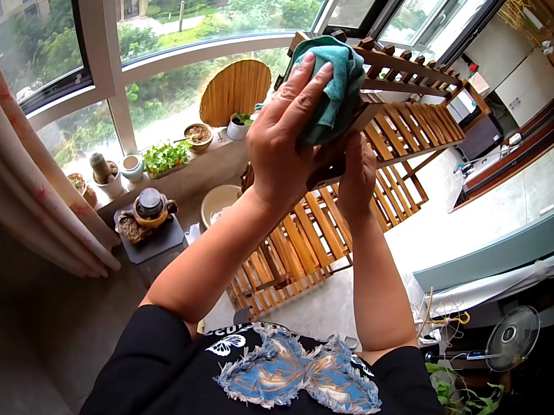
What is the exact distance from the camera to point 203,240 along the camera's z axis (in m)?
0.299

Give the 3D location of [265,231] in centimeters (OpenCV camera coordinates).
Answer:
(-1.4, 2.8, 29.0)

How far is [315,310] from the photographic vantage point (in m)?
1.516

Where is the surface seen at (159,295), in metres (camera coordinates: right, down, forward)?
(-0.156, 0.117, 0.291)

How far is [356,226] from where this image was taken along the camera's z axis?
321mm

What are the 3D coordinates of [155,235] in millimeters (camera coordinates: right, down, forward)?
(-519, 116, 974)

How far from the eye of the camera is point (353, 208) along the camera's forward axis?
31.1 centimetres

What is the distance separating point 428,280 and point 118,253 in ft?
7.830

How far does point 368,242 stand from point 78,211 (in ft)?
3.546

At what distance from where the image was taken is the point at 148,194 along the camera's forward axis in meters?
0.834

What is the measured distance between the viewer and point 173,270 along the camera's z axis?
29.6cm

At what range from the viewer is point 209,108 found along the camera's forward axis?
1.138m

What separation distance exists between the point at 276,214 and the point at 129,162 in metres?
1.000

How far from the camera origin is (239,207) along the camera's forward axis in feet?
0.966

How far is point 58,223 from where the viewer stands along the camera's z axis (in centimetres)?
65.7
